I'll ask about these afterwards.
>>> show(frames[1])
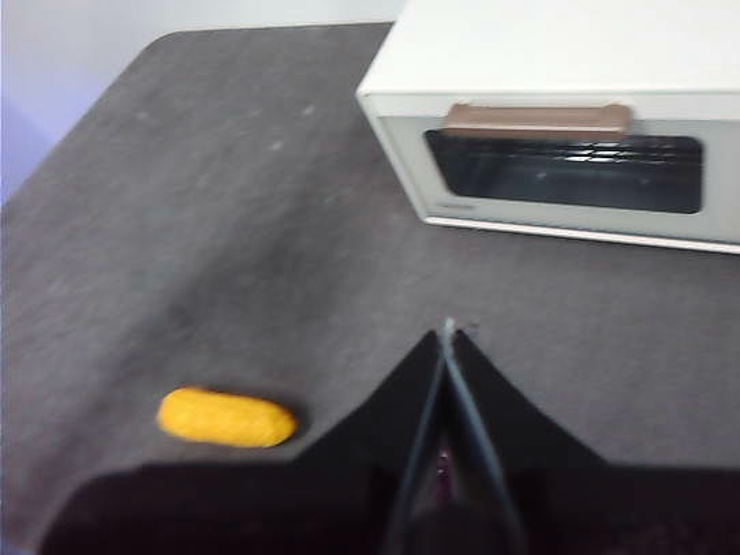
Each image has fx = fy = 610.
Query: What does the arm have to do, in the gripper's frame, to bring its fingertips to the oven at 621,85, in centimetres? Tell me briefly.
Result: 11.8 cm to the right, 1.1 cm up and 30.4 cm forward.
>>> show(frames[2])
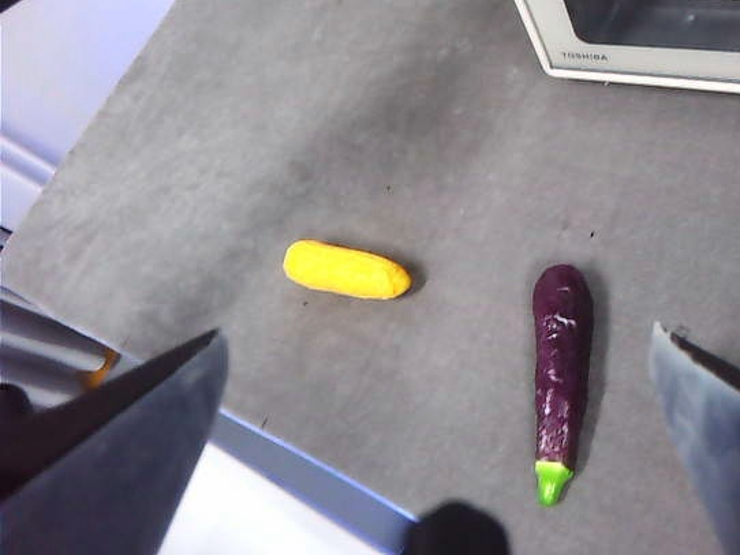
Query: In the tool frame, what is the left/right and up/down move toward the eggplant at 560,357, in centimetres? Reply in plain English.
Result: 8.0 cm to the right and 17.0 cm down in the end effector's frame.
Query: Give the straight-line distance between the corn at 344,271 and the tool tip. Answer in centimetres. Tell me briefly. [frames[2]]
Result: I estimate 41.4 cm.
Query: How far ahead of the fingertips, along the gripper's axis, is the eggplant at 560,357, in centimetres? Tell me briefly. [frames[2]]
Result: It's 25.3 cm.
